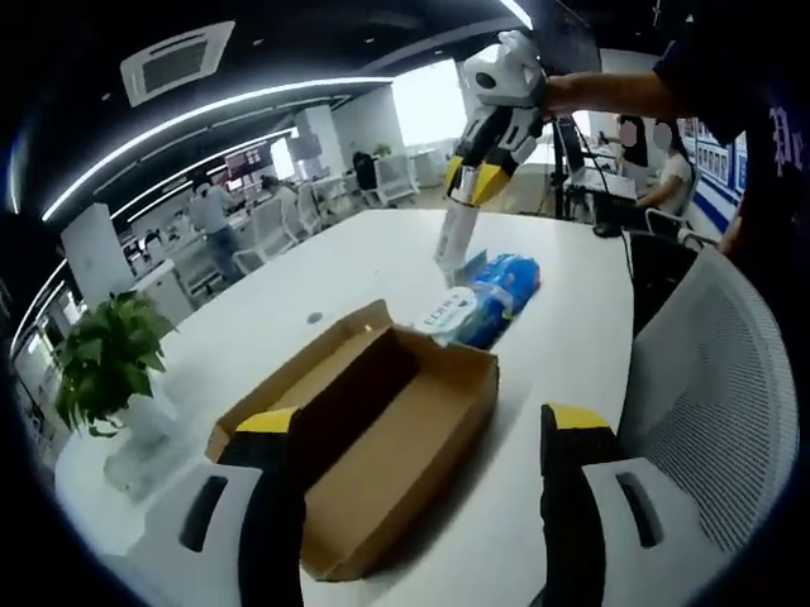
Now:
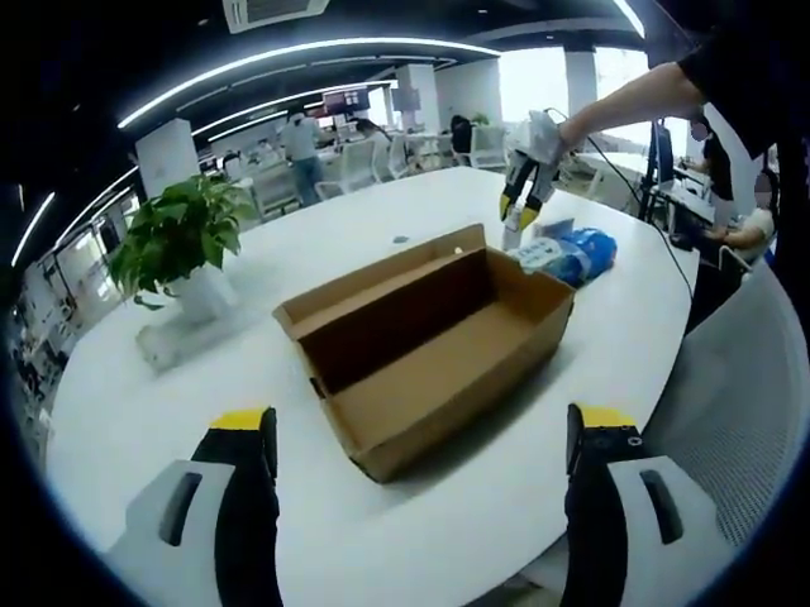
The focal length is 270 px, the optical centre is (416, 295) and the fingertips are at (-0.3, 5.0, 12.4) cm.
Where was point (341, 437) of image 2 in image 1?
[310, 560]
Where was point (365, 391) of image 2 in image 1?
[321, 499]
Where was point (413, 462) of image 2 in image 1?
[381, 557]
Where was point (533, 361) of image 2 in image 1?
[473, 430]
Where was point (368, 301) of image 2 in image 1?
[297, 408]
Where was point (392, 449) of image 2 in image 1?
[365, 549]
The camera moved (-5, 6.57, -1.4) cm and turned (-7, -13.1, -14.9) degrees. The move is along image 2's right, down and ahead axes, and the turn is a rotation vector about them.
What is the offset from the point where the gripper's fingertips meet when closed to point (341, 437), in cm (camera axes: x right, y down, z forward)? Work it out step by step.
Match in image 1: (310, 560)
Lens distortion: too large to triangulate
Depth by eye ≈ 18.3 cm
Right of the camera ≈ -5.8 cm
Down from the camera ≈ 11.1 cm
From the fingertips = (right, down, depth) − fingertips = (-5.8, 11.1, 18.3) − (-0.3, 5.0, 12.4) = (-5.5, 6.1, 5.9) cm
Between the fingers? no
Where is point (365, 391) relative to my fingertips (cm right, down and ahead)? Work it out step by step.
Match in image 1: (321, 499)
Lens distortion: too large to triangulate
Depth by eye ≈ 31.0 cm
Right of the camera ≈ -6.2 cm
Down from the camera ≈ 11.7 cm
From the fingertips = (right, down, depth) − fingertips = (-6.2, 11.7, 31.0) − (-0.3, 5.0, 12.4) = (-5.9, 6.7, 18.6) cm
Between the fingers? no
